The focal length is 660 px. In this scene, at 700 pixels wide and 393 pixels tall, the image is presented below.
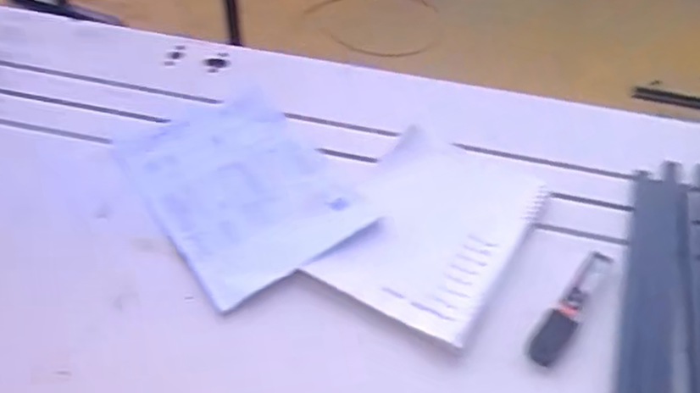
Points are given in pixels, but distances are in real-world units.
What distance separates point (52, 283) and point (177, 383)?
0.173 meters

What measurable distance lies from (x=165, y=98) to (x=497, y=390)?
55.7 cm

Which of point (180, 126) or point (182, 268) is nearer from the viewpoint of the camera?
point (182, 268)

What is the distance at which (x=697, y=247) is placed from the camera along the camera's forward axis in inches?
29.61

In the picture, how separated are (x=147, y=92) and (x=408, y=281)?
44.5cm

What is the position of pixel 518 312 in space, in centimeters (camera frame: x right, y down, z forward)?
(17.4, 12.0, 68.3)

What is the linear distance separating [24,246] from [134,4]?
2099 millimetres

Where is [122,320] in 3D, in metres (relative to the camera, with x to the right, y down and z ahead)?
(-0.227, 0.124, 0.660)

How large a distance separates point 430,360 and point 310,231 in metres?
0.194

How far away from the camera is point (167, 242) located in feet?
2.404

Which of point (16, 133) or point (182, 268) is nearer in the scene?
point (182, 268)

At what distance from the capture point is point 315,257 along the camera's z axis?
28.00 inches

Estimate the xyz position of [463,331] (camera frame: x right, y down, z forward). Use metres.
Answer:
(0.112, 0.133, 0.653)

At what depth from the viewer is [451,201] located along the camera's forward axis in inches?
29.97

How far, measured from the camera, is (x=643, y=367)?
2.135ft

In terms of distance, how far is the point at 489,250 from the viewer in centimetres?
72.7

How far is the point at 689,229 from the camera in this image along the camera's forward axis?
2.521ft

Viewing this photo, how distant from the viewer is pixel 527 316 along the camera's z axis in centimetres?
68.2

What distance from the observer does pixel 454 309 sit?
682 millimetres

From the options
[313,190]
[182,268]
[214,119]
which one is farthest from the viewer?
[214,119]

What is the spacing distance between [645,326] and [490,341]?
0.544 feet

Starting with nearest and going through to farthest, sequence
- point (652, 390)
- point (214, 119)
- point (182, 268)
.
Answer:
1. point (652, 390)
2. point (182, 268)
3. point (214, 119)
